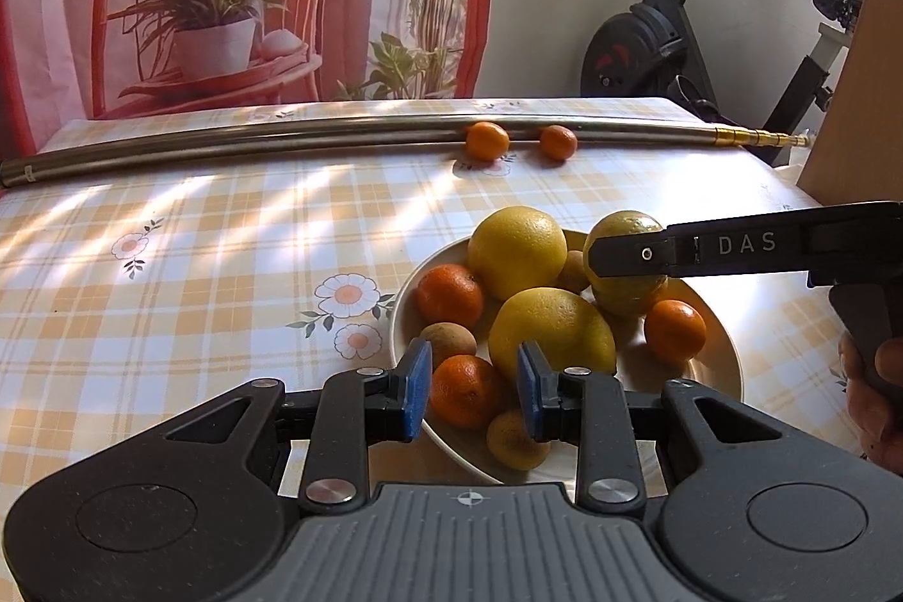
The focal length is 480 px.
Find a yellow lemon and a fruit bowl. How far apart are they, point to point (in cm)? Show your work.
Yellow lemon: at (517, 250), depth ≈ 26.4 cm
Fruit bowl: at (716, 368), depth ≈ 24.6 cm
Offset across the image ≈ 13.6 cm
Depth offset = 26.4 - 24.6 = 1.8 cm
Straight-line distance = √(offset across the image² + depth offset²) = √(13.6² + 1.8²) = 13.7 cm
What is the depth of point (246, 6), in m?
0.62
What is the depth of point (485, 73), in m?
1.55
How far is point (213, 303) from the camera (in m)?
0.26
